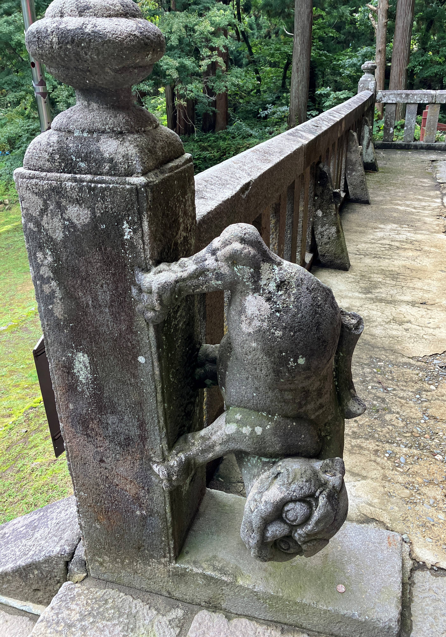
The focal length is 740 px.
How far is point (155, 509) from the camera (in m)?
2.724
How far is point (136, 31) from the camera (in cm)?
232.0
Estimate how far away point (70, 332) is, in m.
2.573
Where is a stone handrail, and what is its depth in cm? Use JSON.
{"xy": [276, 181], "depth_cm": 369.2}
